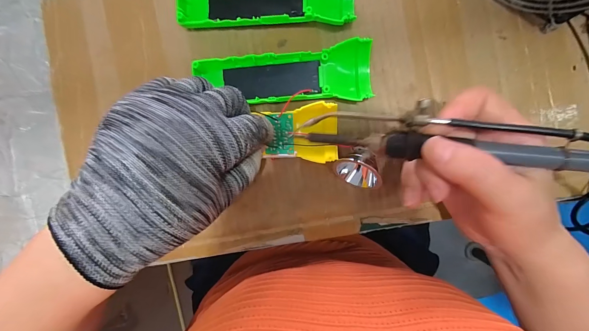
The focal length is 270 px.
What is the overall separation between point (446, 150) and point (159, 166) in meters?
0.17

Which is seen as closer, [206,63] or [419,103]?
[419,103]

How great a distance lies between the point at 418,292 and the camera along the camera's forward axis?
0.20 m

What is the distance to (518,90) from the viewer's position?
0.829 ft

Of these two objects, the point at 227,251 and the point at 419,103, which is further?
the point at 227,251

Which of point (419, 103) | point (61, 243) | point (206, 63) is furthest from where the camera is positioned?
point (206, 63)

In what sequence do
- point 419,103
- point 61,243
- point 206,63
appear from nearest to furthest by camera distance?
point 61,243, point 419,103, point 206,63

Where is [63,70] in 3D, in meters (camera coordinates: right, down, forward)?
(-0.228, -0.094, 0.266)

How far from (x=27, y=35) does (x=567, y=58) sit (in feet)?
1.73

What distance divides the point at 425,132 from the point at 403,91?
0.09 meters

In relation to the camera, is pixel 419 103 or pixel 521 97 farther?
pixel 521 97

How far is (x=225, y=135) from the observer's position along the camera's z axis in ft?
0.51

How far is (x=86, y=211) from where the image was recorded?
145 mm

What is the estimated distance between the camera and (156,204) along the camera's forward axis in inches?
5.60

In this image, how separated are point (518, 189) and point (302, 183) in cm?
15.8

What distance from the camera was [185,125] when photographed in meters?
0.14

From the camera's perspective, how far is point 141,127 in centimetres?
14.4

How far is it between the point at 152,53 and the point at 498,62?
13.12 inches

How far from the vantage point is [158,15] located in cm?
26.4

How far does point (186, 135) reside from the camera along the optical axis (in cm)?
14.3

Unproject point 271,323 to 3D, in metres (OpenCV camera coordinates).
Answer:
(-0.015, 0.107, 0.182)

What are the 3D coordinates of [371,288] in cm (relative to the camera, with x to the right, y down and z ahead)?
(6.0, 9.6, 20.9)

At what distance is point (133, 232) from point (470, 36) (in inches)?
12.48
